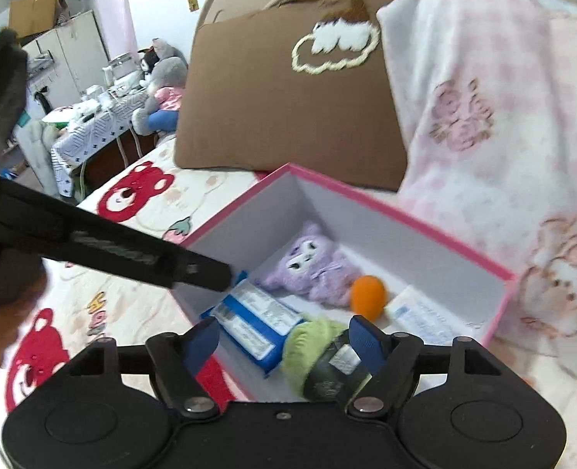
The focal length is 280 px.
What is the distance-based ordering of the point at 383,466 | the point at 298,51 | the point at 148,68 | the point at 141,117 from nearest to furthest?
the point at 383,466 < the point at 298,51 < the point at 141,117 < the point at 148,68

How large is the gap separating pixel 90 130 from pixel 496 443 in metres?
1.39

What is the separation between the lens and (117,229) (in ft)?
0.28

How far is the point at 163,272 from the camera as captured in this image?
113mm

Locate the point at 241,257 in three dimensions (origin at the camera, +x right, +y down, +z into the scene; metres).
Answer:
(-0.059, 0.029, 0.362)

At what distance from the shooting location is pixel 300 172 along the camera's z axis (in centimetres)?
33.9

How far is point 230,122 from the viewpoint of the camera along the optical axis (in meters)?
0.52

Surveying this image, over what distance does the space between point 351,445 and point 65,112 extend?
1870 mm

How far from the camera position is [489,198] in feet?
0.73

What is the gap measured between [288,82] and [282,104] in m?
0.04

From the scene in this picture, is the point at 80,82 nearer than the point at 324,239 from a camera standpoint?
No

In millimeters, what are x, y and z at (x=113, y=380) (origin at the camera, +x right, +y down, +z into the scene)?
(-44, 36, 56)

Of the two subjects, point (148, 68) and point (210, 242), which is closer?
point (210, 242)

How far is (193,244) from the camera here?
0.31 meters

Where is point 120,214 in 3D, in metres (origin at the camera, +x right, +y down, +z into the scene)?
(-0.390, -0.052, 0.586)

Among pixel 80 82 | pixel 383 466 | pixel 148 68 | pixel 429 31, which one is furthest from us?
pixel 80 82

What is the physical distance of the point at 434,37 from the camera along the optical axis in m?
0.21

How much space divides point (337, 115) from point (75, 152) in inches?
45.48

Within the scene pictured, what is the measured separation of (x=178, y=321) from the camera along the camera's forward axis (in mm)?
356

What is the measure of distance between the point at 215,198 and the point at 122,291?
0.801 ft

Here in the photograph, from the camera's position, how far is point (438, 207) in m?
0.26

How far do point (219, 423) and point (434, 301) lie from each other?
28.7 cm

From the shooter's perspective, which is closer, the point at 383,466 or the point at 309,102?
the point at 383,466
